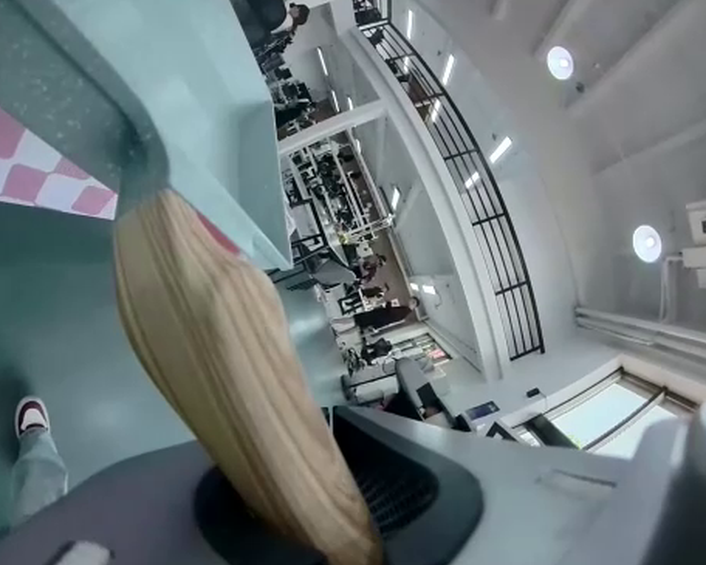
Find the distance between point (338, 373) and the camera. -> 157.5 in
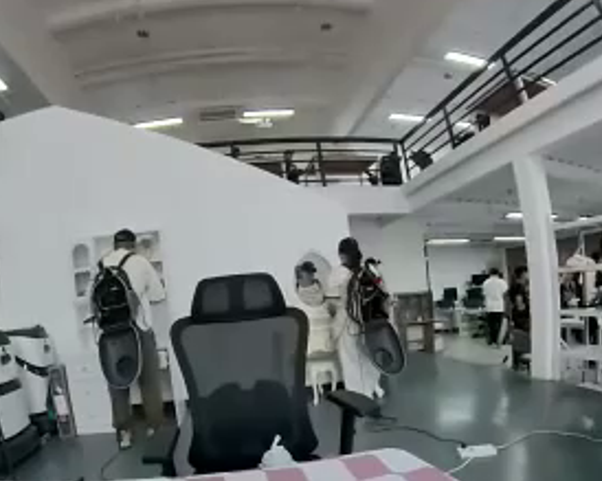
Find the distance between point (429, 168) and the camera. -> 192.6 in
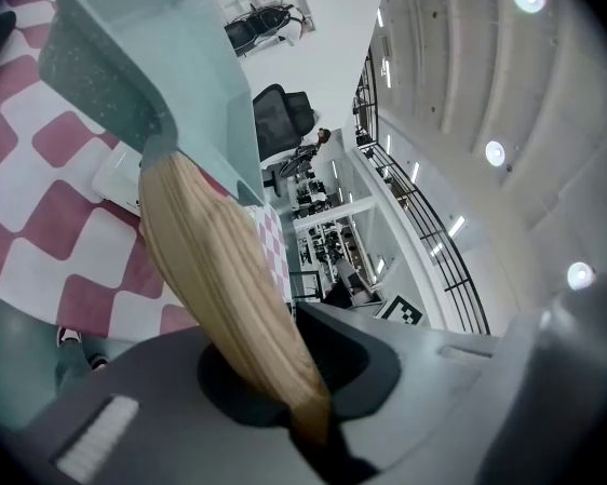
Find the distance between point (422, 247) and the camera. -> 120.1 in
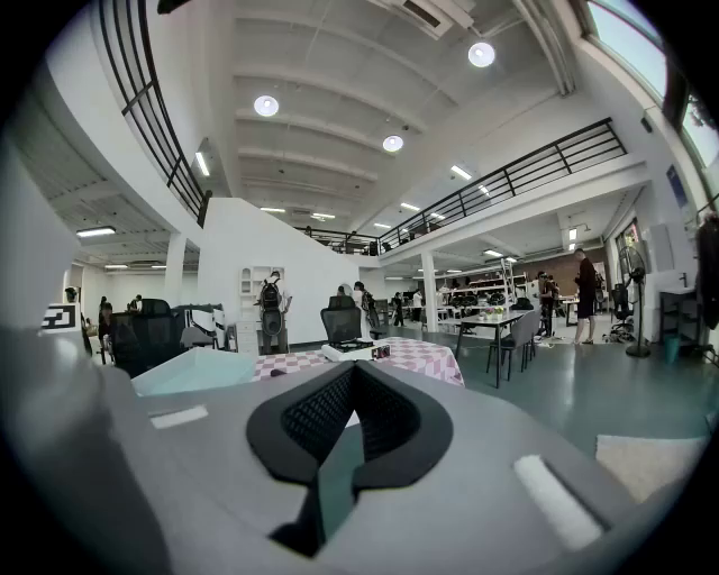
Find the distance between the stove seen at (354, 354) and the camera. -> 34.5 in
